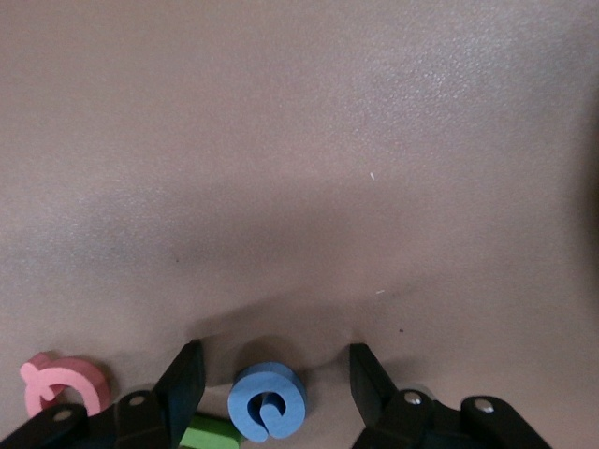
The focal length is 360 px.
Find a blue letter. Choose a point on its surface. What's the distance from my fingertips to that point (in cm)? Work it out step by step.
Where the fingertips would meet: at (277, 357), depth ≈ 16.4 cm
Blue letter: at (267, 402), depth ≈ 14.6 cm
Forward = object depth - fingertip depth = 14.6 - 16.4 = -1.8 cm
Right of the fingertips ≈ -0.3 cm
Down from the fingertips ≈ 1.2 cm
Total distance = √(forward² + right² + down²) = √((-1.8)² + (-0.3)² + 1.2²) = 2.2 cm
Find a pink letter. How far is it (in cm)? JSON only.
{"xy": [65, 382], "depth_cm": 14.8}
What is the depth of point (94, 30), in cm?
13.2
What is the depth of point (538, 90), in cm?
12.8
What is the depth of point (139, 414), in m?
0.103
